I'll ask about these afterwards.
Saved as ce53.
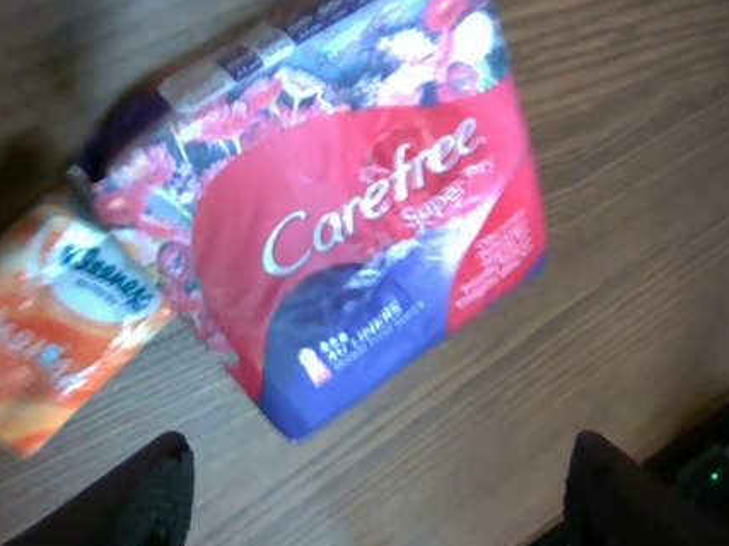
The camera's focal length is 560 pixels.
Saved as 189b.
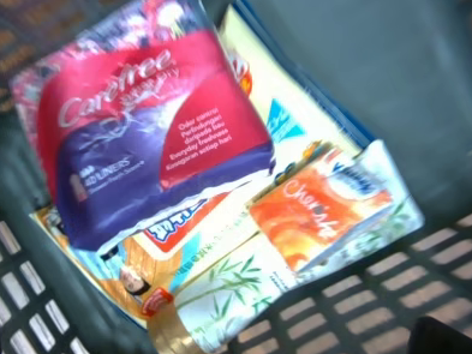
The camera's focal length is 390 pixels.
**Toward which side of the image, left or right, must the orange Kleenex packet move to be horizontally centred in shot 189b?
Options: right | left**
left

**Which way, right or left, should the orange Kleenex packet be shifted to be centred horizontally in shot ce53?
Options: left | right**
right

